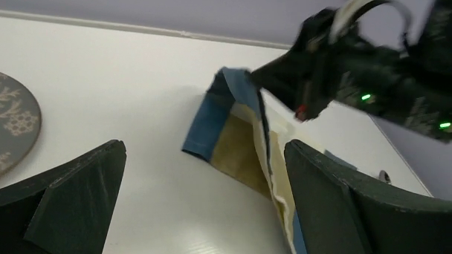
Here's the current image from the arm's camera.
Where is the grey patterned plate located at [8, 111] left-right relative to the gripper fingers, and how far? left by 11.8 inches
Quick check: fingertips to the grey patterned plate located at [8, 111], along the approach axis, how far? about 7.4 inches
